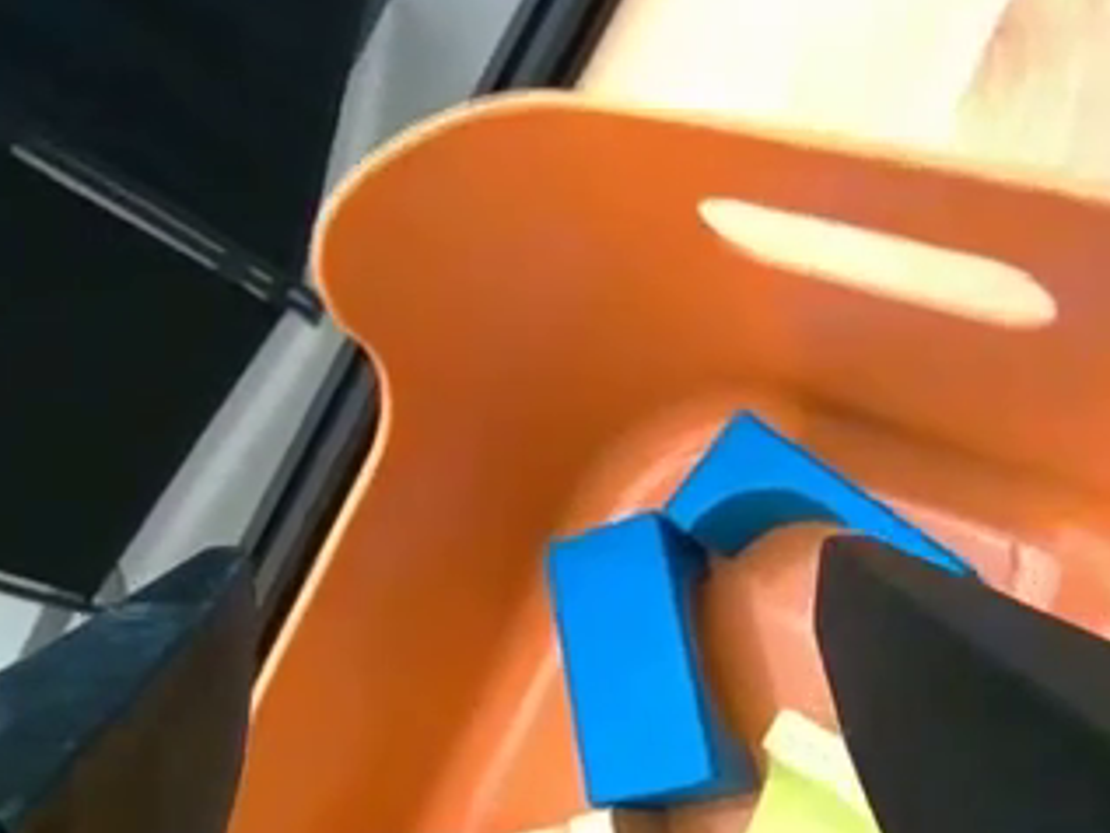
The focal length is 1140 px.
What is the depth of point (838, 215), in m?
0.17
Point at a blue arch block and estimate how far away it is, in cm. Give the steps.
Location: (663, 757)
Endpoints: (620, 522), (673, 804)
Span in the image = sqrt((673 - 620)^2 + (804 - 522)^2) = 287 px
True span: about 6.1 cm
Depth = focal length * true span / span in the image = 1140 * 6.1 / 287 = 24.2 cm
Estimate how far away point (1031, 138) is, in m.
0.26
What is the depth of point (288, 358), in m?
1.54
